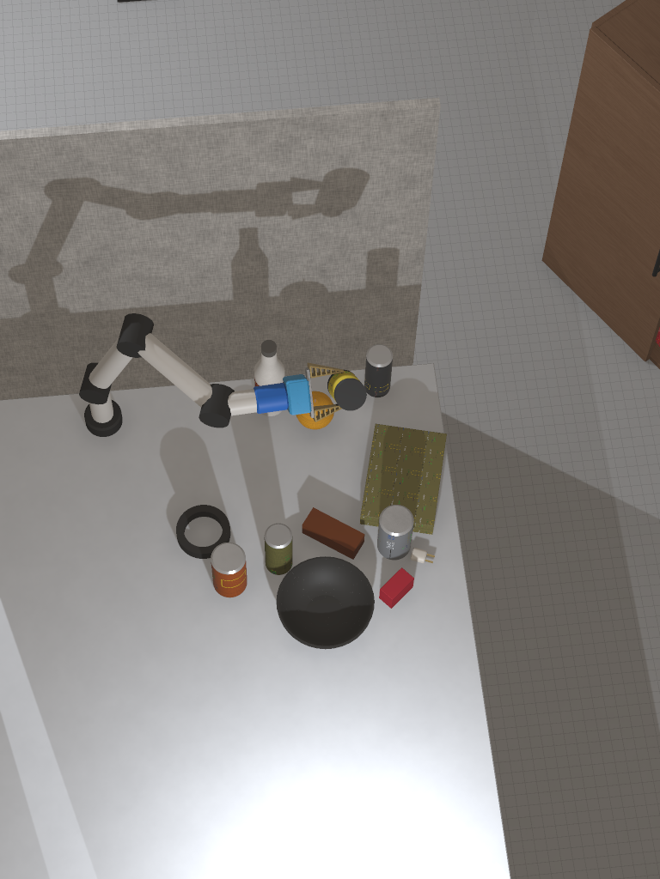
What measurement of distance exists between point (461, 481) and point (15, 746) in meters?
1.396

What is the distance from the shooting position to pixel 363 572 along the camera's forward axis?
3.702m

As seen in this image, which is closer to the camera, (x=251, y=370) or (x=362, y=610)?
(x=362, y=610)

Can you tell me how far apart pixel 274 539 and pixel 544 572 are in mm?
1008

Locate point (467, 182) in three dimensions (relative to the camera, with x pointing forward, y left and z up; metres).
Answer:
(4.950, -0.350, 0.658)

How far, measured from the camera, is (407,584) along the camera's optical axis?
371.3 centimetres

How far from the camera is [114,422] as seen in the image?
3.874 meters

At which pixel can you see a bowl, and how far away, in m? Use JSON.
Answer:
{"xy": [325, 603], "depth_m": 3.736}

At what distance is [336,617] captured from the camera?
3722 millimetres

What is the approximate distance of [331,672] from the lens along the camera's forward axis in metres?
3.675

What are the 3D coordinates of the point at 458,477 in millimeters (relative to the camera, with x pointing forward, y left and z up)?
(4564, -303, -90)

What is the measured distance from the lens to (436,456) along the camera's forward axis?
12.612 ft

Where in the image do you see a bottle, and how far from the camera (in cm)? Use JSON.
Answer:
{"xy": [347, 391], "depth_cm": 354.0}

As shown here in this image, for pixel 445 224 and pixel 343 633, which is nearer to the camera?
pixel 343 633

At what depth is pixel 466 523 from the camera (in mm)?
4510

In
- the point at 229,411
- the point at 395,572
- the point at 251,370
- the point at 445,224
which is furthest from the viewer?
the point at 445,224

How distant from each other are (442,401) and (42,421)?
113.1 cm

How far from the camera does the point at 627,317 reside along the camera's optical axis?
183.08 inches

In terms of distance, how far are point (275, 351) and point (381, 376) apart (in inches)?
9.78
